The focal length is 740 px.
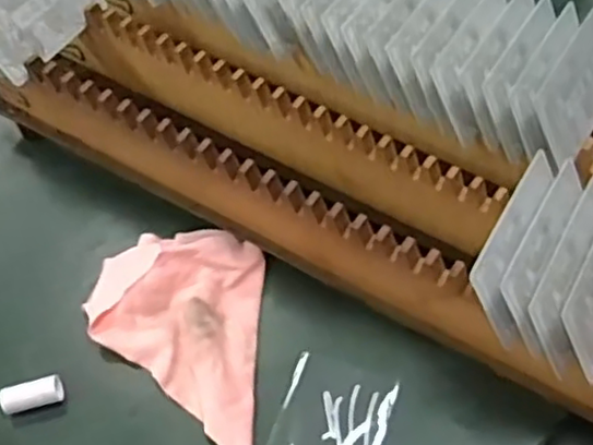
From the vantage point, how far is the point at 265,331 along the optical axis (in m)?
0.42

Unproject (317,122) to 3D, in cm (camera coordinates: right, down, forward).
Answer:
(1.3, -5.5, 42.7)

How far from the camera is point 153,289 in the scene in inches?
16.65

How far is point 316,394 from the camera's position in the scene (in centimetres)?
39.2

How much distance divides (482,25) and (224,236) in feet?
0.62

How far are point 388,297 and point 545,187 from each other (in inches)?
4.05

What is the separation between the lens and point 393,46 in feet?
1.34

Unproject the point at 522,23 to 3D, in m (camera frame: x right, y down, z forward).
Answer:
(0.125, -0.107, 0.412)

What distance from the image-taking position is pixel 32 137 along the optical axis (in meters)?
0.52

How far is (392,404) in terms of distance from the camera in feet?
1.26

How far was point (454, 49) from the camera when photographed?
1.336 ft

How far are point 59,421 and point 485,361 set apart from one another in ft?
0.76

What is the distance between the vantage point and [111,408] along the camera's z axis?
0.40m

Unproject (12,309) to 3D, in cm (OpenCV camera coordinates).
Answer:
(-16.6, 5.3, 44.4)

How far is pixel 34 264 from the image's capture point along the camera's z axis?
1.518ft
